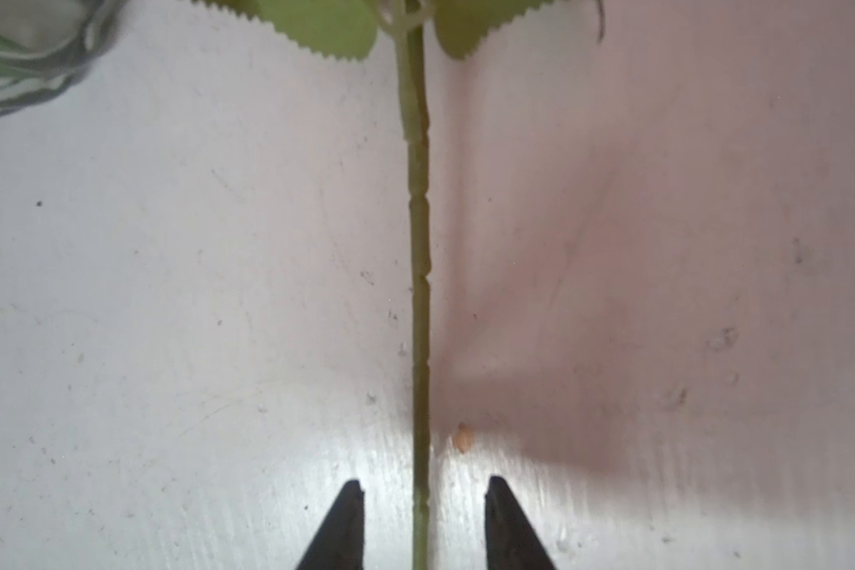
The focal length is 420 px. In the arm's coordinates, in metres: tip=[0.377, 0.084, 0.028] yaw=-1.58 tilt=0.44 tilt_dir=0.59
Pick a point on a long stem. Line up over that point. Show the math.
Long stem: at (419, 244)
Spot straight below the gripper: (448, 454)
Error right in the image ~ -0.007 m
Error up in the image ~ 0.053 m
Image right, in the arm's axes = (cos(yaw), sin(yaw)) = (cos(-1.58), sin(-1.58)) = (-0.009, -1.000)
Image up, in the arm's axes = (-sin(yaw), cos(yaw)) = (1.000, -0.009)
Move = error right * image right + error up * image up = -0.007 * (-0.009, -1.000) + 0.053 * (1.000, -0.009) = (0.053, 0.007) m
Goal = tip + move = (0.377, 0.084) + (0.053, 0.007) = (0.430, 0.091) m
Distance to move = sqrt(0.053**2 + 0.007**2) = 0.053 m
Lined up already (within 0.02 m)? 0.053 >= 0.02, so no
